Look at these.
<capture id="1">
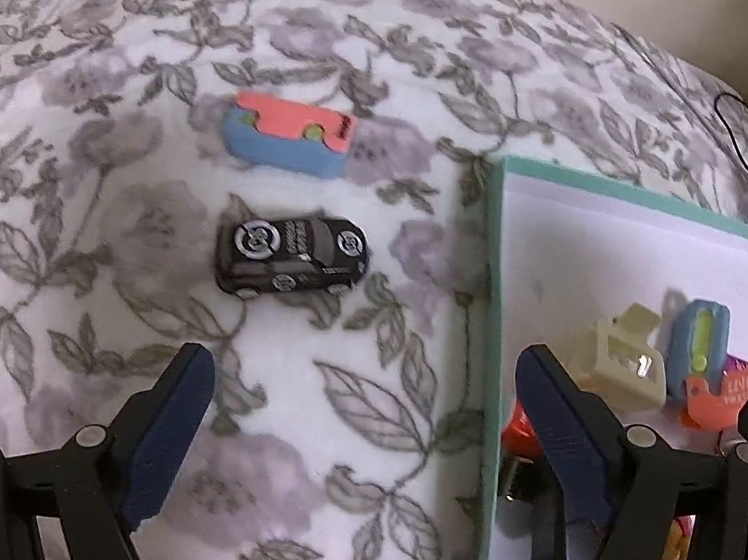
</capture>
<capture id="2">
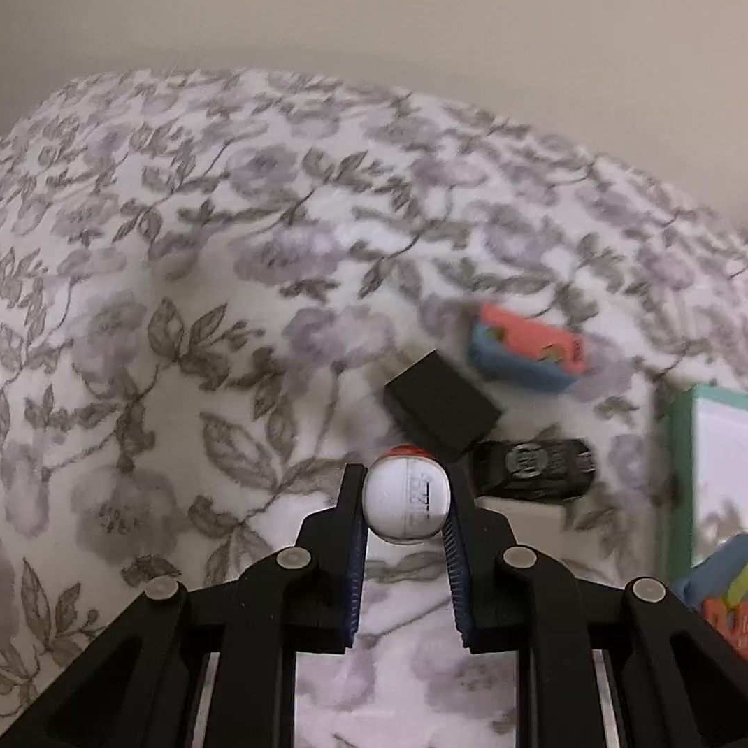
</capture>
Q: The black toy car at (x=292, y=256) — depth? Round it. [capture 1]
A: 18 cm
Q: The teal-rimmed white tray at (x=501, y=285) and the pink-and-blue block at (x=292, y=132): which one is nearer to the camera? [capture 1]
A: the teal-rimmed white tray
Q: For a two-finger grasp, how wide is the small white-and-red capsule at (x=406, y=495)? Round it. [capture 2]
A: 2 cm
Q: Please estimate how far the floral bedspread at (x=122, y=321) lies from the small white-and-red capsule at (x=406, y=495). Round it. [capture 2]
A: 24 cm
